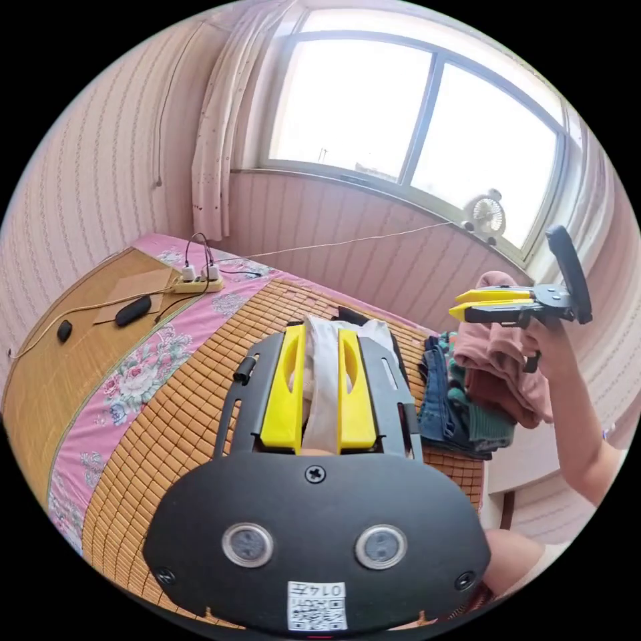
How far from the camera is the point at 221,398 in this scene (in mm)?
353

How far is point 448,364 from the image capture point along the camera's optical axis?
1.258 feet

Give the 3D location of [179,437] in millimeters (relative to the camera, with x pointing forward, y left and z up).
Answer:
(269, 287, -220)

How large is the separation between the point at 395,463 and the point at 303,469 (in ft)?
0.093

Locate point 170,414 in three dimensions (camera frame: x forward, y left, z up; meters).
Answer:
(0.293, 0.324, -0.188)

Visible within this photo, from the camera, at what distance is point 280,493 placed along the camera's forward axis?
0.039m

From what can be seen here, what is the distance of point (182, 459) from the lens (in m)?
0.242

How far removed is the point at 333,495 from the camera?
0.039 metres

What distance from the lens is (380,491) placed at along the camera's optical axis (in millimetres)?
39

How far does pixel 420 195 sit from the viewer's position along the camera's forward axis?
0.916 m

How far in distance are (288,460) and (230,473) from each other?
0.019m

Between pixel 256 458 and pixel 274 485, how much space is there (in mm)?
10

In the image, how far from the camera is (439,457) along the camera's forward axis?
1.073 ft

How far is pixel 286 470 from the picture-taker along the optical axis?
0.045 m

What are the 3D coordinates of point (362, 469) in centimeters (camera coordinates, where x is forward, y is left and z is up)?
(4.6, -1.1, -4.3)
